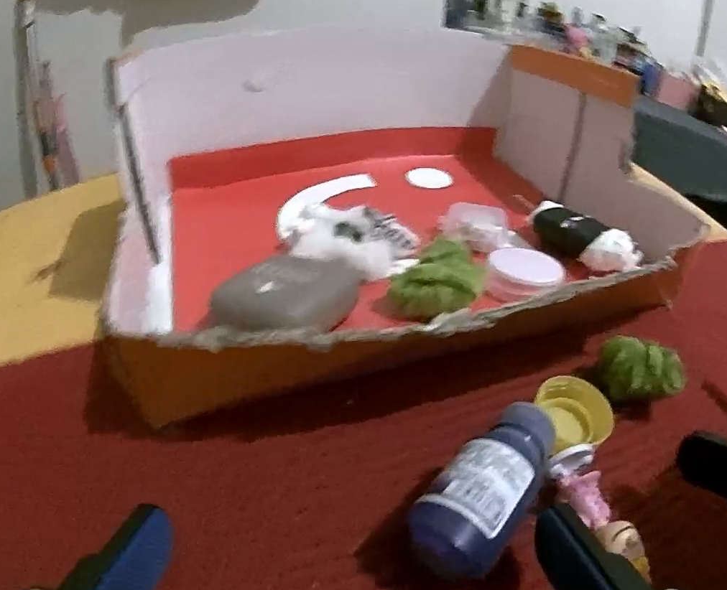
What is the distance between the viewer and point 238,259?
21.7 centimetres

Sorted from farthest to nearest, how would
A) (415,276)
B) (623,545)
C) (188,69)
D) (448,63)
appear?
1. (448,63)
2. (188,69)
3. (415,276)
4. (623,545)

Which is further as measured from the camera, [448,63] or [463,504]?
[448,63]

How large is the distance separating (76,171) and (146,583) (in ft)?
4.17

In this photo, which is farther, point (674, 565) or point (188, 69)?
point (188, 69)

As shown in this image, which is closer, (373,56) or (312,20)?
(373,56)

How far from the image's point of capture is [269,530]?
0.11m

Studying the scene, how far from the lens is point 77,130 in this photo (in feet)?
3.17

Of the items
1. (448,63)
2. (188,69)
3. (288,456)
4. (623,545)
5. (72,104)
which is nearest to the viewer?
(623,545)

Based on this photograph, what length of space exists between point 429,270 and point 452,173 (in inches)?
7.04

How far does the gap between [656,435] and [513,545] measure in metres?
0.08

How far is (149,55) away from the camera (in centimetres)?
22.3

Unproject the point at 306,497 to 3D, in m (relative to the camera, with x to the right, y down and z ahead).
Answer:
(-0.017, 0.060, 0.121)

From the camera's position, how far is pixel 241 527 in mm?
111

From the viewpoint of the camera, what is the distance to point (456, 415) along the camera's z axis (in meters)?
0.15

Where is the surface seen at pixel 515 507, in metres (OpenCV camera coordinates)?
(0.039, 0.052, 0.097)

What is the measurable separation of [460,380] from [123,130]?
18.3cm

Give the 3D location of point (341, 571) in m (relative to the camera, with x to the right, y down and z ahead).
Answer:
(-0.006, 0.074, 0.102)

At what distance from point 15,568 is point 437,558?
5.28 inches

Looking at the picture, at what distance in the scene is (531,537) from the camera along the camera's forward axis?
0.363ft

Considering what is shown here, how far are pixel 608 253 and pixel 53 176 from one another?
119.9cm

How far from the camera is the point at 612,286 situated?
0.467 ft

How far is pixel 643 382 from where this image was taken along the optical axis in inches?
5.61
